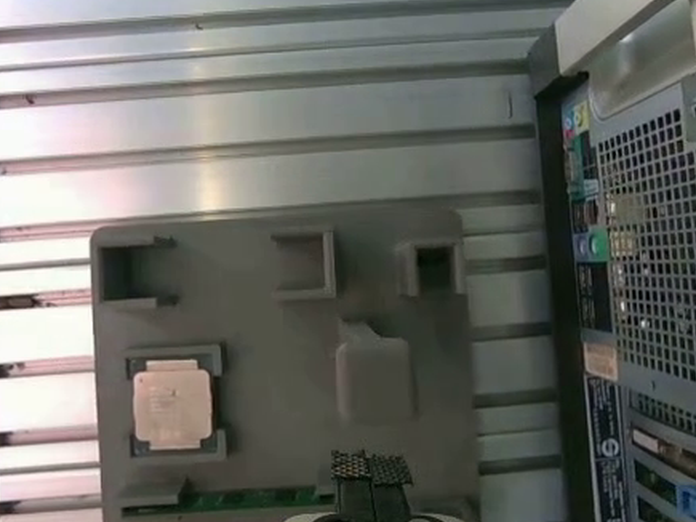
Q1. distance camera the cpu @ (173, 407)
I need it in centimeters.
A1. 34.9 cm

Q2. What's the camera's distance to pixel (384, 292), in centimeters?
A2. 37.1 cm

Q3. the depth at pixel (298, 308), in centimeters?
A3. 36.8 cm

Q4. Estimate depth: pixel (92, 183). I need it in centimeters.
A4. 36.8 cm

